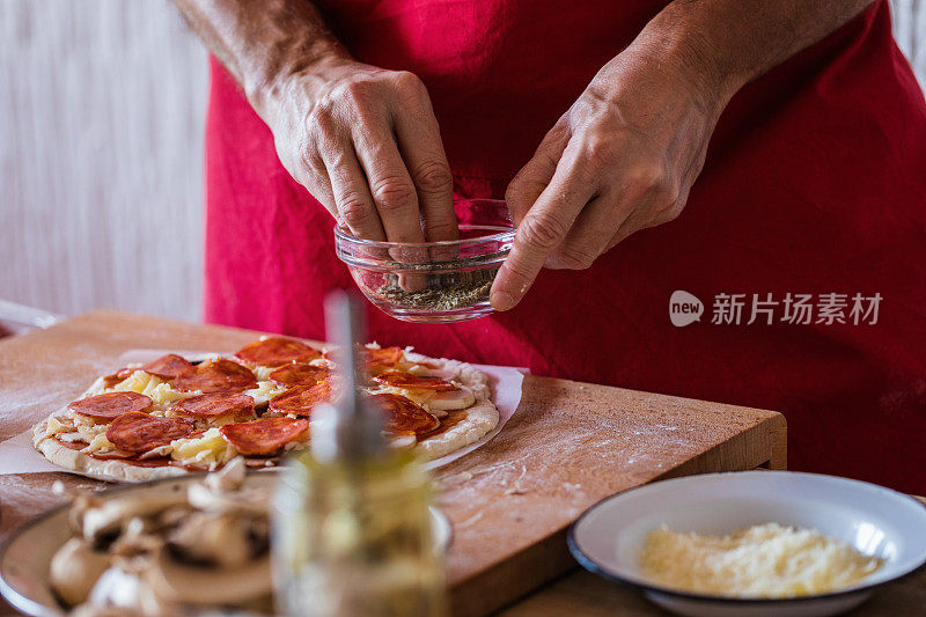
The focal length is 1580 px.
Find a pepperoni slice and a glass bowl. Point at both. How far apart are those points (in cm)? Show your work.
Pepperoni slice: at (264, 434), depth ≈ 95.1 cm
Glass bowl: at (434, 266), depth ≈ 99.3 cm
Gap across the image ≈ 14.4 cm
Depth gap = 99.3 - 95.1 = 4.2 cm
Straight-line distance = √(gap across the image² + depth gap²) = √(14.4² + 4.2²) = 15.0 cm
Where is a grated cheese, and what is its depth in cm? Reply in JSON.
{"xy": [754, 563], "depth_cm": 76.7}
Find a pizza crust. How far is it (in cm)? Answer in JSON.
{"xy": [428, 446], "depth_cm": 94.7}
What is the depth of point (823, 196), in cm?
110.4
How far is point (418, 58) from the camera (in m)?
1.142
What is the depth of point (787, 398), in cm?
112.0
